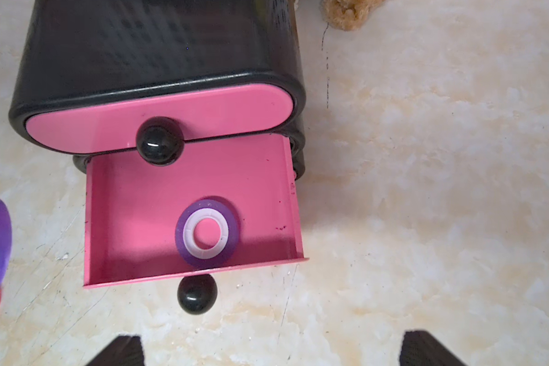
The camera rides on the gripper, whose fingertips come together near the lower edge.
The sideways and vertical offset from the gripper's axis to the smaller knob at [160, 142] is 7 cm left and 2 cm up.
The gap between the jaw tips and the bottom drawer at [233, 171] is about 20 cm.
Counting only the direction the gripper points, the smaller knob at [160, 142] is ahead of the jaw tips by 12 cm.
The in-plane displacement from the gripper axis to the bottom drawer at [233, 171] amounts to 3 cm left and 3 cm down.
